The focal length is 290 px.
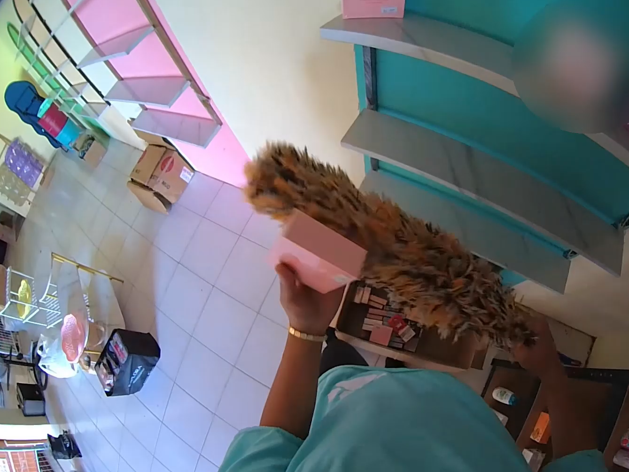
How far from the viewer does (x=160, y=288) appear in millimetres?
1527

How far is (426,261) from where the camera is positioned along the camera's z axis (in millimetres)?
292

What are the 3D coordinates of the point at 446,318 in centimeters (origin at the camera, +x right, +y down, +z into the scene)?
(14.7, 9.2, 29.1)

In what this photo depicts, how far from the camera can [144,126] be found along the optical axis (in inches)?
43.44

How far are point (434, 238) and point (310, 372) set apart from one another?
230mm

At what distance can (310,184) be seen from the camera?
0.324m

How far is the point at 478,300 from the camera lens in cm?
29.5

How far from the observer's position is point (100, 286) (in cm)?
150.8

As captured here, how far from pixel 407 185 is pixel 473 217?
0.617ft

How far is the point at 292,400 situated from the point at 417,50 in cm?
45.3

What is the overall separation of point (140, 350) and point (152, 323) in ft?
0.633

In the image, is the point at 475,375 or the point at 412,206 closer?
the point at 412,206

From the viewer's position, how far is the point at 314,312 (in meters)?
0.325

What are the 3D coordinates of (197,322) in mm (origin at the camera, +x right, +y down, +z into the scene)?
(-632, 438, 1393)

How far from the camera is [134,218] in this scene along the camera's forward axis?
1.727 metres

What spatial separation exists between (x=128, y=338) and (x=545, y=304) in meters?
1.970

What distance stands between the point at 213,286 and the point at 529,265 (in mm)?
1394

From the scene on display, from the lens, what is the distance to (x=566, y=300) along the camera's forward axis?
762mm

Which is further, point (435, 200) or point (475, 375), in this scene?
point (475, 375)

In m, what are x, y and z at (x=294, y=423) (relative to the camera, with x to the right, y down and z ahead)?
(-0.038, 0.252, 0.335)

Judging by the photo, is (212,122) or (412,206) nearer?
(412,206)
